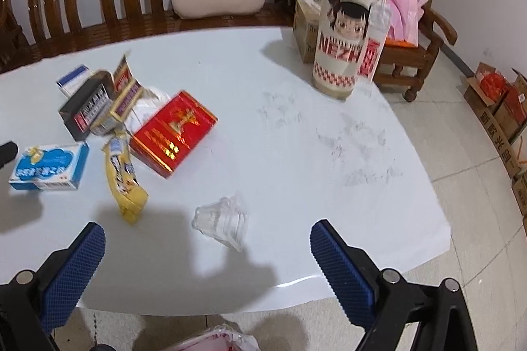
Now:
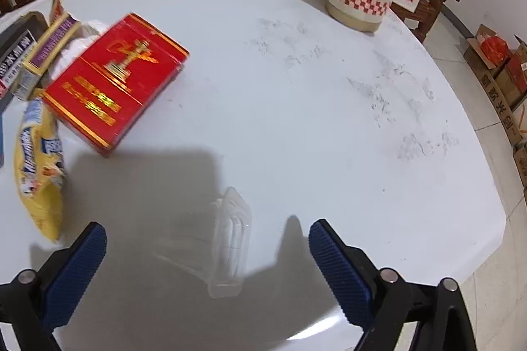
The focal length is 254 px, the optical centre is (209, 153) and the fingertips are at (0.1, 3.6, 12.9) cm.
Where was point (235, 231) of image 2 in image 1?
[240, 220]
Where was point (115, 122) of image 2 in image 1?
[175, 157]
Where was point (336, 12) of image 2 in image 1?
[318, 85]
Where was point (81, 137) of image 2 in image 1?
[150, 164]
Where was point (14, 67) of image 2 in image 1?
[93, 110]
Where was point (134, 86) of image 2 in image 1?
[186, 137]
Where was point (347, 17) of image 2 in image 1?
[325, 88]
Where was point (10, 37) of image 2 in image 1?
[90, 88]
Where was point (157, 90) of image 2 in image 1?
[198, 140]
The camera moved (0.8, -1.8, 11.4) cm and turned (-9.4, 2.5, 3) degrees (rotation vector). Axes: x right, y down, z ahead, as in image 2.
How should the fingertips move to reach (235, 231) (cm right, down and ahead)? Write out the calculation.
Same point in image 1: (240, 220)
Lens distortion: small
Without the rotation = (240, 220) rotated by (9.4, -2.5, -3) degrees = (230, 175)
Parallax in y = 175 − 231 = -56 px
Pixels from centre = 175 − 153 = 22 px
Depth = (focal length × move down − pixels from centre × move ahead) / parallax = (254 × (-1.8) − 22 × 11.4) / (-56) = (-457.2 − 250.8) / (-56) = -708 / (-56) = 12.6 cm
Right of the camera ≈ 1.4 cm
Down from the camera ≈ 4.0 cm
From the fingertips = (right, down, depth) − fingertips = (1.4, 4.0, 12.6) − (0.1, 3.6, 12.9) = (1.3, 0.4, -0.3) cm
Between the fingers? yes
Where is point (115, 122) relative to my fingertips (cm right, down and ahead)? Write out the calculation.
Same point in image 1: (175, 157)
Lens distortion: too large to triangulate
Estimated depth ≈ 13.6 cm
Right of the camera ≈ -5.3 cm
Down from the camera ≈ -1.8 cm
From the fingertips = (right, down, depth) − fingertips = (-5.3, -1.8, 13.6) − (0.1, 3.6, 12.9) = (-5.4, -5.4, 0.7) cm
Between the fingers? no
